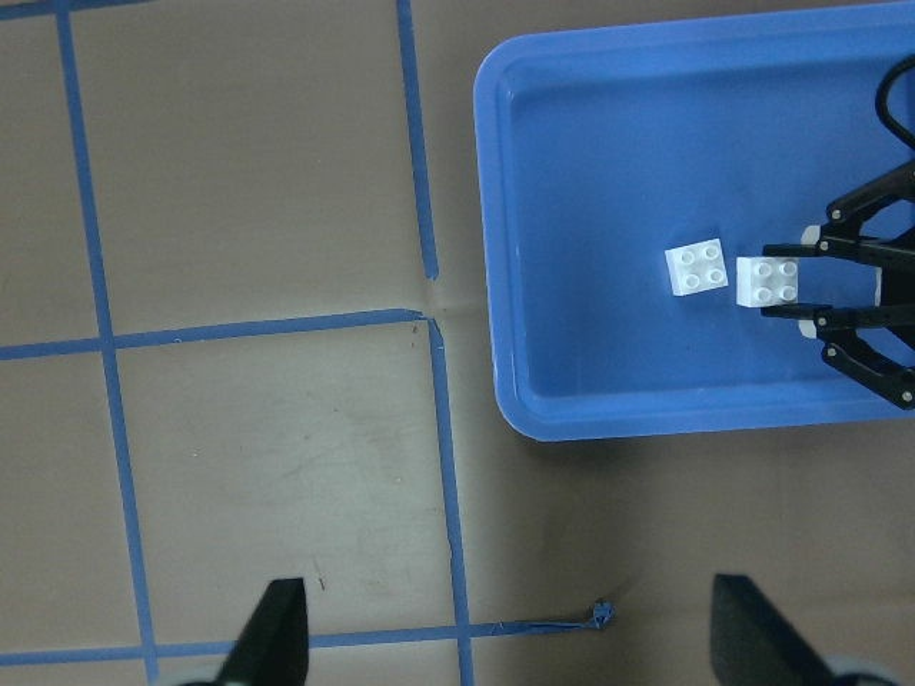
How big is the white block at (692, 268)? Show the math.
Real span ≈ 3.6 cm
Opposite edges: (670, 273), (724, 261)
Span in pixels = √((724 - 670)² + (273 - 261)²) = 55 px
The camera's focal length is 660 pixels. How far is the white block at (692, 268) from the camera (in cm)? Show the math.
Depth = focal length · real span / span in pixels = 660 · 3.6 / 55 = 43.2 cm
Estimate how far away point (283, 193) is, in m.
0.470
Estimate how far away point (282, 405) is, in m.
0.484
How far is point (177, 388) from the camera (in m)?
0.485
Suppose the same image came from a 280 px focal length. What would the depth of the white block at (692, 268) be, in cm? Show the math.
Depth = focal length · real span / span in pixels = 280 · 3.6 / 55 = 18.3 cm
